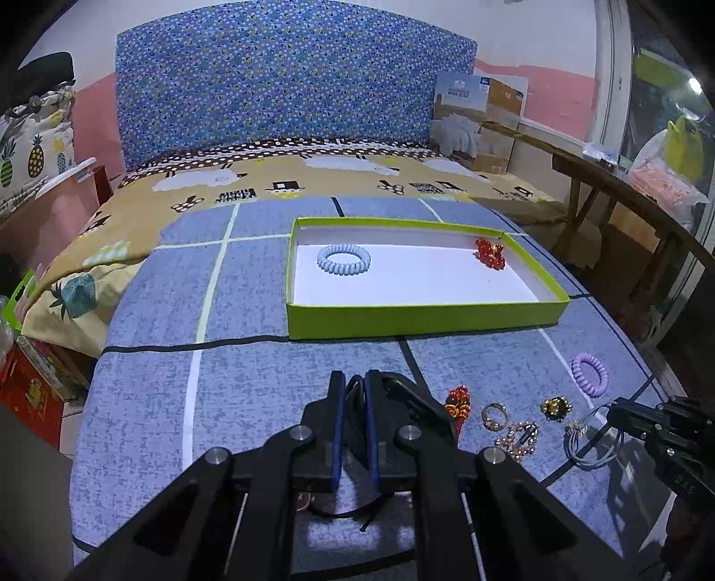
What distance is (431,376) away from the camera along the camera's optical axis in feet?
0.61

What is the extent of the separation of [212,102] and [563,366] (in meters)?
1.49

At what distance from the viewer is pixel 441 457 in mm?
62

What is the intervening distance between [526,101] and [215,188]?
63.23 inches

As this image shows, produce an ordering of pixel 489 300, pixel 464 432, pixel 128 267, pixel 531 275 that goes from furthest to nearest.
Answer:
pixel 128 267 > pixel 531 275 > pixel 489 300 > pixel 464 432

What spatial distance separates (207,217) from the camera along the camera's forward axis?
35.4 cm

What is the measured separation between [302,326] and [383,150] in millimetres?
1290

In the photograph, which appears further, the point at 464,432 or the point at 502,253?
the point at 502,253

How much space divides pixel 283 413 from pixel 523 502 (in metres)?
0.14

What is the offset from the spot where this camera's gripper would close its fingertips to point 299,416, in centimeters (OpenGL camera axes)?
(-3.3, -3.2, -2.7)

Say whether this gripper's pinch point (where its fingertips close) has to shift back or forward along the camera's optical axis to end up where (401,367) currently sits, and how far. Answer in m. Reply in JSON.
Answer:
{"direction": "forward", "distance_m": 0.062}

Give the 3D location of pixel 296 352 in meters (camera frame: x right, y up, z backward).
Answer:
(-0.041, -0.033, -0.194)

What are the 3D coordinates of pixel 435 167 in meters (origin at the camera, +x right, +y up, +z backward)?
(0.353, 0.605, -1.048)

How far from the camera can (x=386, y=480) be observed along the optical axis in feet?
0.19

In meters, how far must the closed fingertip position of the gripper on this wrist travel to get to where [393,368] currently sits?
0.07

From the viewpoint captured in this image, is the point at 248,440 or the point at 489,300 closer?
the point at 248,440

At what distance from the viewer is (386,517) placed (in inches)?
4.44

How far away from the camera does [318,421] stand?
7.9cm

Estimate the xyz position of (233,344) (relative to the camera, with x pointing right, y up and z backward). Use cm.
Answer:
(-9.1, -2.8, -19.2)

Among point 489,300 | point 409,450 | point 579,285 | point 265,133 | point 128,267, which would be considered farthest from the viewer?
point 265,133

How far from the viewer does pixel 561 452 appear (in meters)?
0.14

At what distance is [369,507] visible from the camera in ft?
0.39

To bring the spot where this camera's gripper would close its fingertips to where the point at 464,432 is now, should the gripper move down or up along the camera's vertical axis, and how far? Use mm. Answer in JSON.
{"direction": "down", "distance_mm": 46}

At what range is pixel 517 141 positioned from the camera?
1112 millimetres

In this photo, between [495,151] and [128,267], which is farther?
[495,151]

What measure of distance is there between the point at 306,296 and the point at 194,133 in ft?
4.28

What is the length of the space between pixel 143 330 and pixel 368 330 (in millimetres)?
193
